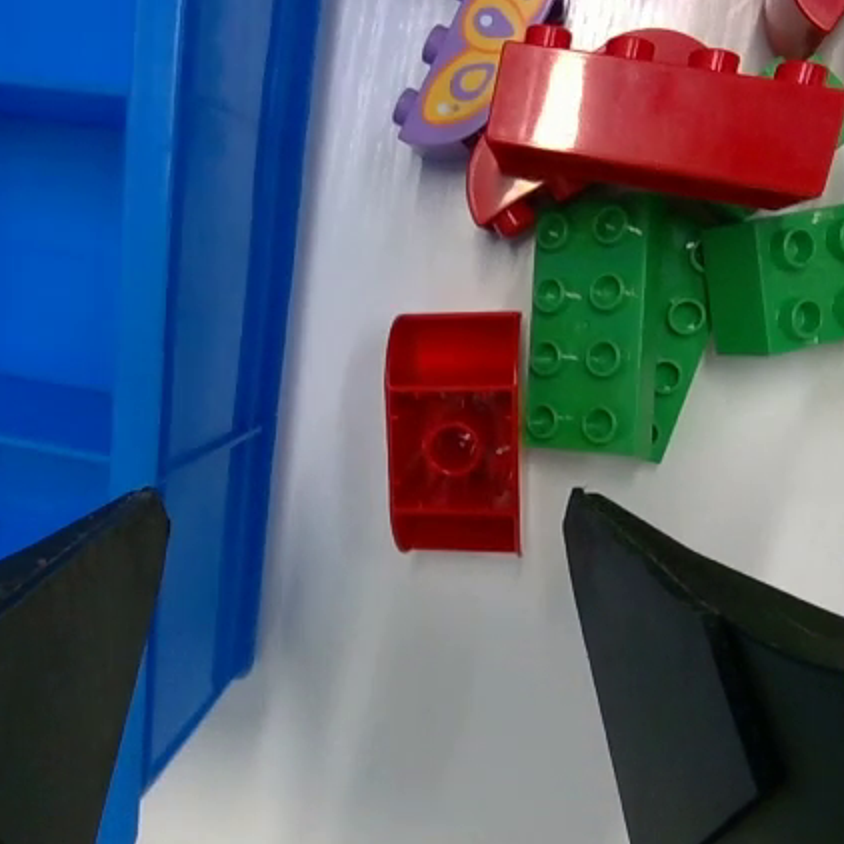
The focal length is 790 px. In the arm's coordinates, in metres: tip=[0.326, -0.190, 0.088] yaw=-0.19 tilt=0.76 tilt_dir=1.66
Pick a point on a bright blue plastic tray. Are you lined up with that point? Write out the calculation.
Bright blue plastic tray: at (27, 145)
Going straight down, the gripper lands at: (415, 467)
Gap right in the image ≈ -0.129 m
Gap up in the image ≈ 0.088 m
Image right, in the arm's axes = (cos(yaw), sin(yaw)) = (cos(-0.19), sin(-0.19)) = (0.982, -0.189)
Image up, in the arm's axes = (-sin(yaw), cos(yaw)) = (0.189, 0.982)
Move = gap right × image right + gap up × image up = -0.129 × (0.982, -0.189) + 0.088 × (0.189, 0.982) = (-0.110, 0.111) m
Goal = tip + move = (0.326, -0.190) + (-0.110, 0.111) = (0.216, -0.079) m
Distance to move = √((-0.110)² + 0.111²) = 0.156 m
Lined up (within 0.02 m)? 0.156 ≥ 0.02, so no
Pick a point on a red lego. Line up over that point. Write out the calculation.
Red lego: at (451, 361)
Going straight down, the gripper lands at: (415, 467)
Gap right in the image ≈ 0.004 m
Gap up in the image ≈ 0.024 m
Image right, in the arm's axes = (cos(yaw), sin(yaw)) = (cos(-0.19), sin(-0.19)) = (0.982, -0.189)
Image up, in the arm's axes = (-sin(yaw), cos(yaw)) = (0.189, 0.982)
Move = gap right × image right + gap up × image up = 0.004 × (0.982, -0.189) + 0.024 × (0.189, 0.982) = (0.008, 0.023) m
Goal = tip + move = (0.326, -0.190) + (0.008, 0.023) = (0.334, -0.167) m
Distance to move = √(0.008² + 0.023²) = 0.024 m
Lined up before the move (within 0.02 m)? 0.024 ≥ 0.02, so no
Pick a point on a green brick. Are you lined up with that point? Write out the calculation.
Green brick: at (787, 277)
Going straight down, the gripper lands at: (415, 467)
Gap right in the image ≈ 0.083 m
Gap up in the image ≈ 0.044 m
Image right, in the arm's axes = (cos(yaw), sin(yaw)) = (cos(-0.19), sin(-0.19)) = (0.982, -0.189)
Image up, in the arm's axes = (-sin(yaw), cos(yaw)) = (0.189, 0.982)
Move = gap right × image right + gap up × image up = 0.083 × (0.982, -0.189) + 0.044 × (0.189, 0.982) = (0.090, 0.028) m
Goal = tip + move = (0.326, -0.190) + (0.090, 0.028) = (0.416, -0.162) m
Distance to move = √(0.090² + 0.028²) = 0.094 m
Lined up (within 0.02 m)? 0.094 ≥ 0.02, so no
